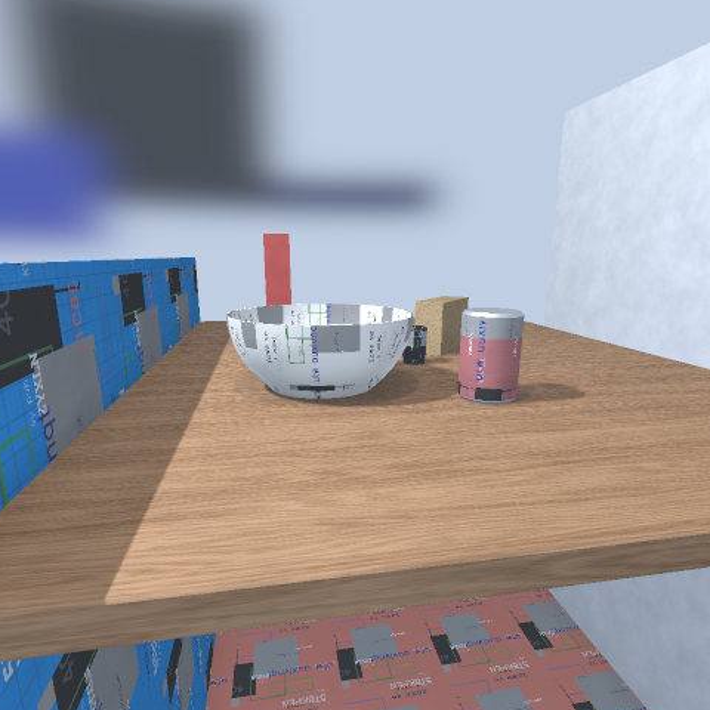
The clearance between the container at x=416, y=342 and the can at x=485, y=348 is 154 mm.
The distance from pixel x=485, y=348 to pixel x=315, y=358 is 200 mm.
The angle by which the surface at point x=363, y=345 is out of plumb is 14 deg.
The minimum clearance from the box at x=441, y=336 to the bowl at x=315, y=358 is 142 mm.
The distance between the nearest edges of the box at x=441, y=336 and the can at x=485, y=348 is 215 mm.
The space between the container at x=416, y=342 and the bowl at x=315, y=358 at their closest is 60 mm.
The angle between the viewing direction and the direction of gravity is 78 deg.
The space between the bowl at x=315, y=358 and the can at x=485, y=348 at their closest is 62 mm.
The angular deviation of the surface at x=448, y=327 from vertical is 0 deg.
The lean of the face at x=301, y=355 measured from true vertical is 20 deg.
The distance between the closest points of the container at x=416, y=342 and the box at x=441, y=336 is 52 mm.
